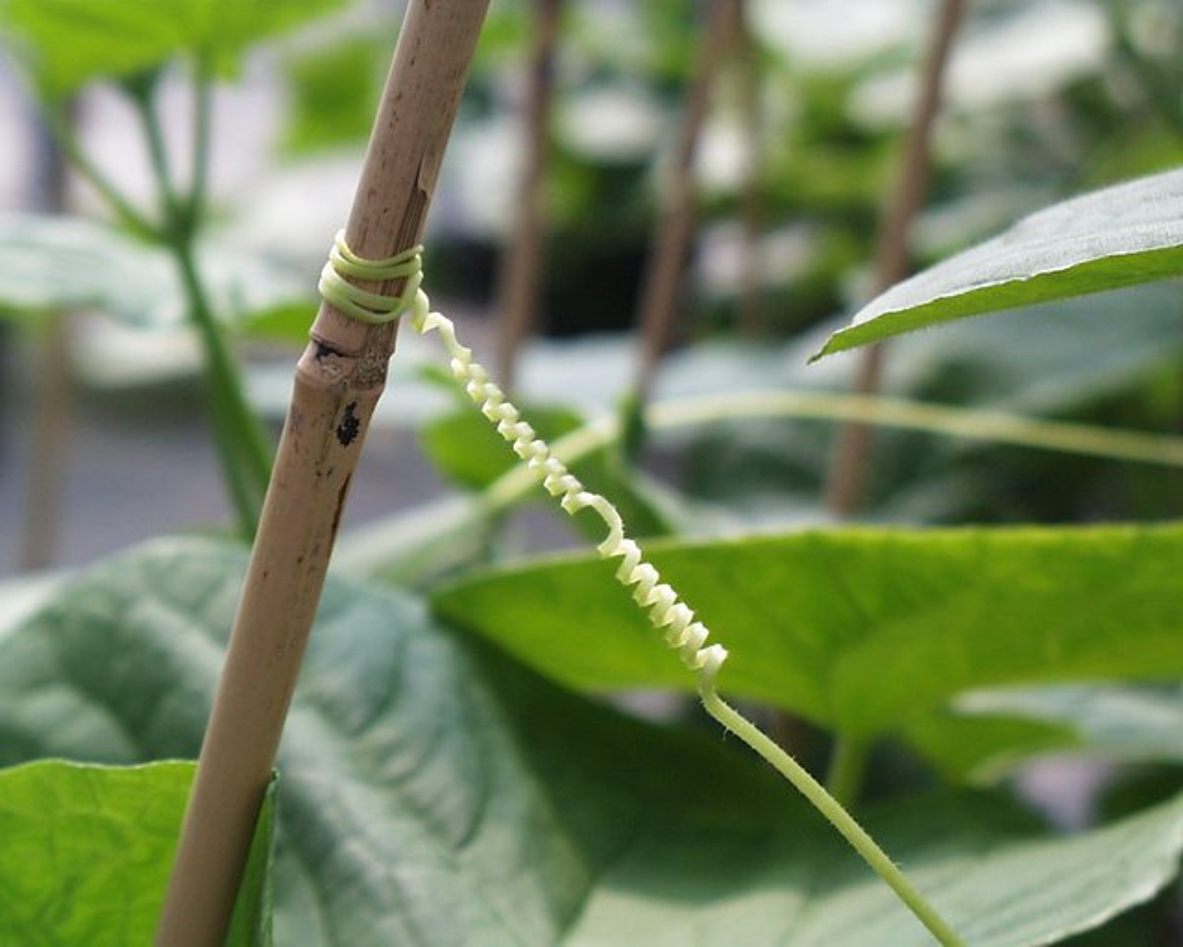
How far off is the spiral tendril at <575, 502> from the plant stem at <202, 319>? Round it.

The distance is about 0.17 meters.

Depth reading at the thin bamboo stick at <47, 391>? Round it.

0.67 meters, roughly.

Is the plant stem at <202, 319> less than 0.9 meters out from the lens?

Yes.

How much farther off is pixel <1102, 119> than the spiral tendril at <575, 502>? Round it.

Looks like 0.53 meters.

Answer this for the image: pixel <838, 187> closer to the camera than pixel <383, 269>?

No.

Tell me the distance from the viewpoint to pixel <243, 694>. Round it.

It's about 0.31 meters away.

